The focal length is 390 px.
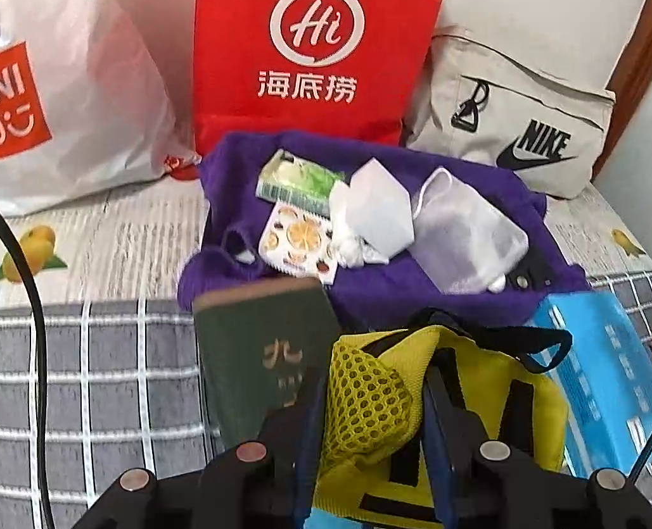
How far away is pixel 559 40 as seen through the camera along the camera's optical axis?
0.48m

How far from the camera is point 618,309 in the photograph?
0.861ft

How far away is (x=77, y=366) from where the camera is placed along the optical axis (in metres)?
0.21

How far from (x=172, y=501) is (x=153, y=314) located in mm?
201

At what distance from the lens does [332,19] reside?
304mm

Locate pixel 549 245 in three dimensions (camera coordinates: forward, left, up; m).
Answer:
(0.355, -0.230, 0.022)

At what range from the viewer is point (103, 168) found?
30.3cm

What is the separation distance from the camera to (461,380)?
0.12 meters

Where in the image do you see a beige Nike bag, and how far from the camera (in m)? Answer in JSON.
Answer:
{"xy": [517, 119], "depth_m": 0.403}

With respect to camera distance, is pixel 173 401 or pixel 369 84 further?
pixel 369 84

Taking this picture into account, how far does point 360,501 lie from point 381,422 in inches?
1.06

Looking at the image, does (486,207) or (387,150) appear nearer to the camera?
(486,207)

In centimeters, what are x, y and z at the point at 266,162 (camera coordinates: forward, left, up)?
(38.4, 6.2, 10.3)

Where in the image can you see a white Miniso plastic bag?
(35, 49)

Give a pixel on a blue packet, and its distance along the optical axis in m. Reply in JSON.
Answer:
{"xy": [606, 377], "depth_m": 0.219}

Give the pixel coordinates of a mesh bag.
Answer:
(466, 233)

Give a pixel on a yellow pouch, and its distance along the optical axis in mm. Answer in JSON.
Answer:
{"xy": [378, 409], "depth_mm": 104}

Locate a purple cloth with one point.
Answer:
[462, 307]

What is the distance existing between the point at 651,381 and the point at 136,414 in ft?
1.22

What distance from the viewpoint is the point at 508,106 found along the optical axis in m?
0.40

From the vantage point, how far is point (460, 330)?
127 millimetres

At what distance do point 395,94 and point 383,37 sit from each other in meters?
0.07

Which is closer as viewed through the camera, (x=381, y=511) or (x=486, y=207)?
(x=381, y=511)
